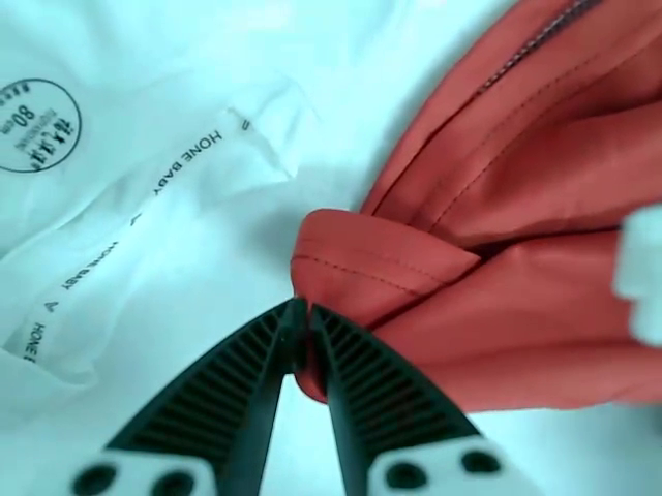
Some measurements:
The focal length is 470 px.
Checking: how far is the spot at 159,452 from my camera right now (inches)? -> 3.2in
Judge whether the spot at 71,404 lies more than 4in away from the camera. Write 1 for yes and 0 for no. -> 1
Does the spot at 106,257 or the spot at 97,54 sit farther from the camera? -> The spot at 106,257
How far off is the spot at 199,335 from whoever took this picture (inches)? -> 6.9in
